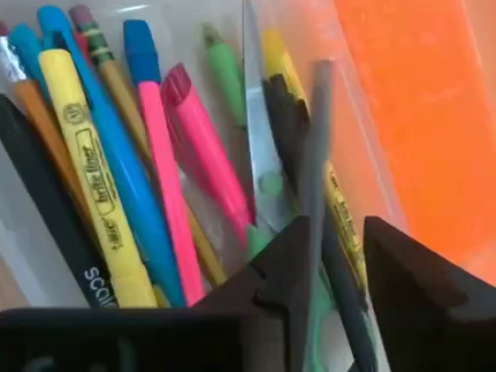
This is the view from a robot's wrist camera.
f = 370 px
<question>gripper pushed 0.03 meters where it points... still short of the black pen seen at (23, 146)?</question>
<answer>No</answer>
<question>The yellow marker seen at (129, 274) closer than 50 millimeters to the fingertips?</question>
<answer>No</answer>
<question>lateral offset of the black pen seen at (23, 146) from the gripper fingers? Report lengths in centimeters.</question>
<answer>left 9.8</answer>
